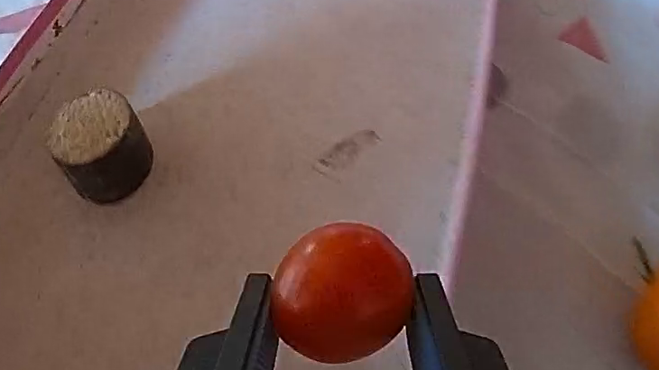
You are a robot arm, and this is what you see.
Against the red tomato at (345,283), is the shallow pink-rimmed tray at (300,55) nearer to or farther from the camera? Pick closer or farther.
A) farther
B) closer
Answer:
A
Is the red tomato at (345,283) over 2 inches across?
A) Yes
B) No
Answer:
B
If the shallow pink-rimmed tray at (300,55) were slid to the red tomato at (345,283), which way would it move in the image, down or up?
A) up
B) down
Answer:
B
